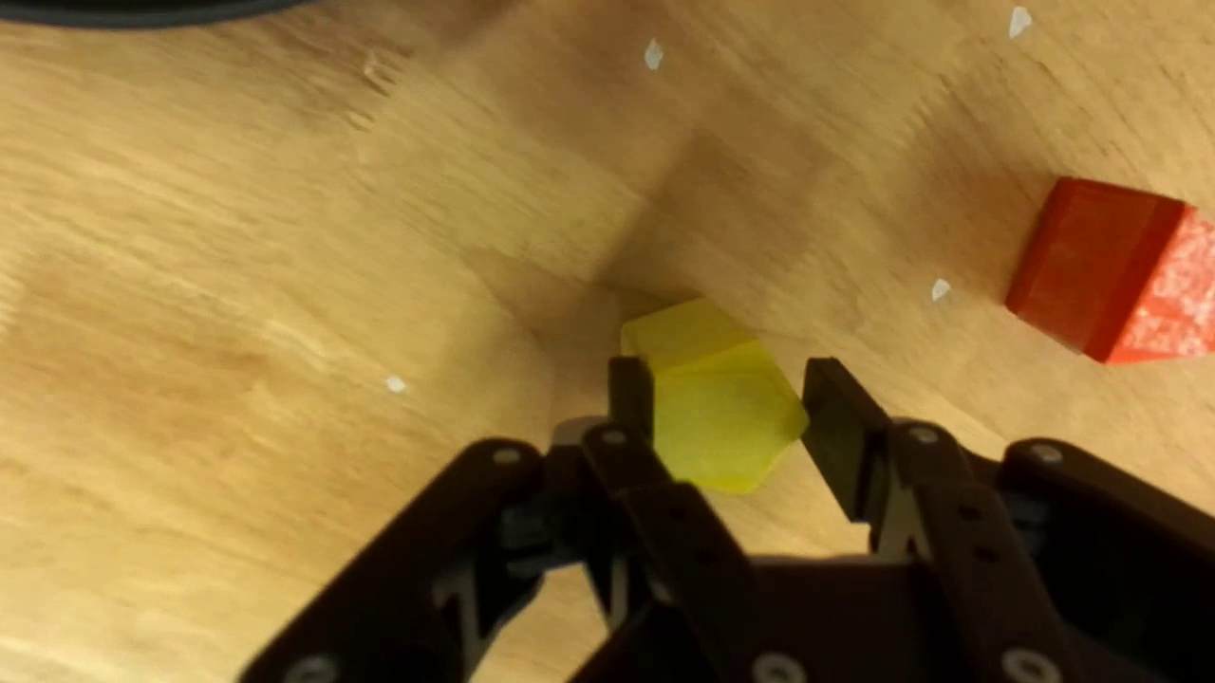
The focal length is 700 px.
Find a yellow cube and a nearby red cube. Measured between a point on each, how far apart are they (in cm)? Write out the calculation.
Yellow cube: pixel (724, 429), depth ≈ 15.8 cm
Nearby red cube: pixel (1106, 270), depth ≈ 17.3 cm
Gap in the image plane ≈ 10.4 cm
Depth gap = 17.3 - 15.8 = 1.5 cm
Distance = sqrt(gap in the image plane^2 + depth gap^2) = sqrt(10.4^2 + 1.5^2) = 10.5 cm
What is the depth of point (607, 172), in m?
0.17
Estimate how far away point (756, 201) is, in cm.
18.3
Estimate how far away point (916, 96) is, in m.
0.18
